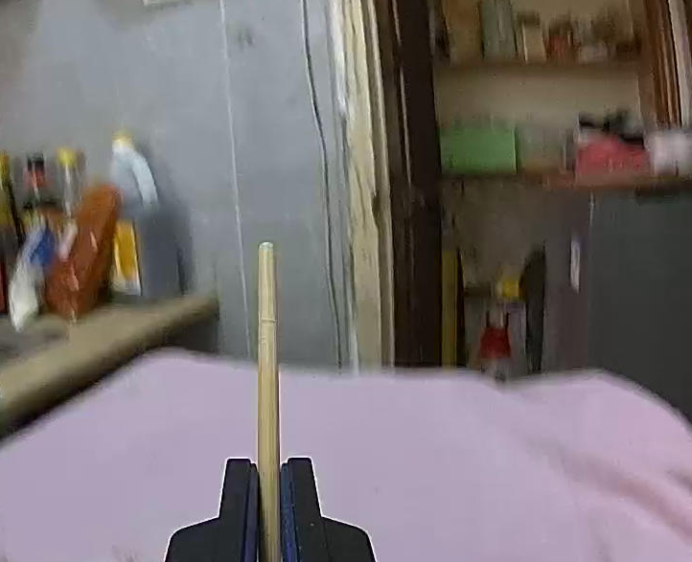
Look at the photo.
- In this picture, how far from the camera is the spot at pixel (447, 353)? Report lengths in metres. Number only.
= 1.871
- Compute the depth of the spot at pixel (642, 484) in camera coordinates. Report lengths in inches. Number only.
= 11.4
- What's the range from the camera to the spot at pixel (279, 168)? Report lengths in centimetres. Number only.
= 81.7
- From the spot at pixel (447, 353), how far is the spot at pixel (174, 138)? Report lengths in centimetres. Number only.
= 126.0
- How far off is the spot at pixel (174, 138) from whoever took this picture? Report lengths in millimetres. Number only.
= 846
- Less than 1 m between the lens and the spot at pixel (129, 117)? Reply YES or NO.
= YES
